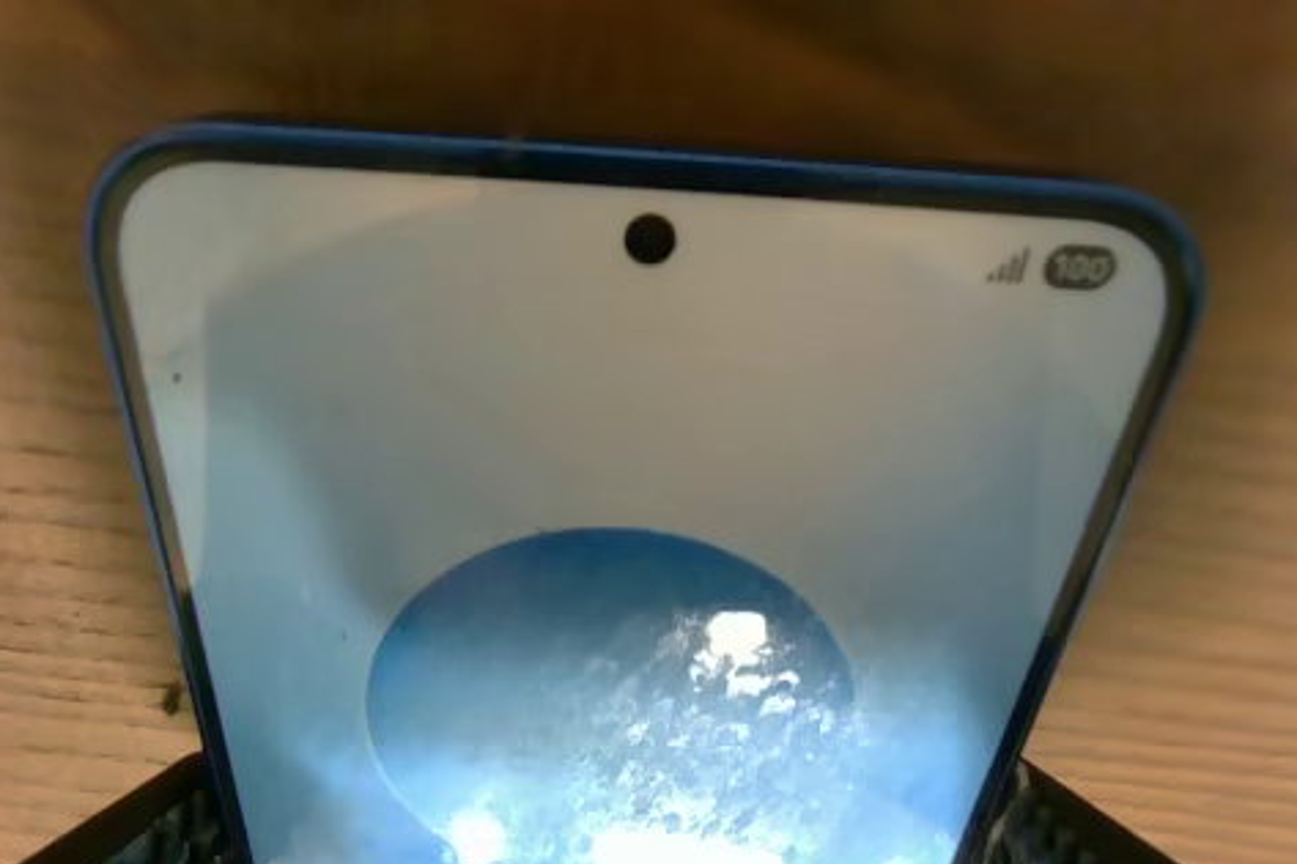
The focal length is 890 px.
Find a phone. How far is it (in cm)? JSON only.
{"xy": [640, 437], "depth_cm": 6.6}
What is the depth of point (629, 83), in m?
0.067
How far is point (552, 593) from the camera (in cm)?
7.2
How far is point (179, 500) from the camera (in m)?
0.071
